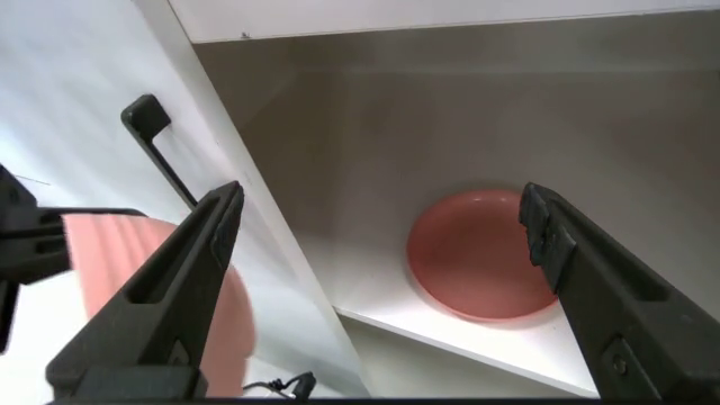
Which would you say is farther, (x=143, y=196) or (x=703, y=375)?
(x=143, y=196)

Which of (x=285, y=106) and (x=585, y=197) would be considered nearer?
(x=585, y=197)

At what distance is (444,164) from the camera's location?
0.476m

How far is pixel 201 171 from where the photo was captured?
22.7cm

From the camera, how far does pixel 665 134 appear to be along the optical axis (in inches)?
16.53

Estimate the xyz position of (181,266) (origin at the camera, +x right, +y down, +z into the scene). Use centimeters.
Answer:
(-4.0, 1.4, 8.3)

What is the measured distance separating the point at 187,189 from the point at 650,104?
1.726 ft

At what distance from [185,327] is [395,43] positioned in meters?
0.610

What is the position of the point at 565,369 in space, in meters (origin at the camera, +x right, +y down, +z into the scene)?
(0.166, 0.134, 0.299)

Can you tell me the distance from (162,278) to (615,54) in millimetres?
611

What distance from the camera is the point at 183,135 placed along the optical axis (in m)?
0.205

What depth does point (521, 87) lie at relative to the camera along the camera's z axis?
0.532 meters

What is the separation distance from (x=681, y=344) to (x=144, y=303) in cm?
10.3

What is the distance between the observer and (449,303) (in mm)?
350

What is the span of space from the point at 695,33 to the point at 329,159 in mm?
501

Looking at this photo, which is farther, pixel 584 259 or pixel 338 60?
pixel 338 60

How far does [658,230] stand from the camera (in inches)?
13.83

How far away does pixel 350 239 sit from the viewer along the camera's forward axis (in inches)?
17.42

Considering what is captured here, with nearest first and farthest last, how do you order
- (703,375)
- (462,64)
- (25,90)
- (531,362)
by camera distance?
(703,375) → (25,90) → (531,362) → (462,64)

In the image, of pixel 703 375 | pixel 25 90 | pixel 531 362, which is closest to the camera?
pixel 703 375

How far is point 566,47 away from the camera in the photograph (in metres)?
0.509

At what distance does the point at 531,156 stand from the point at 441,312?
22.9 cm

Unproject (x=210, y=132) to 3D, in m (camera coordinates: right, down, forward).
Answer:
(-0.079, -0.038, 0.195)
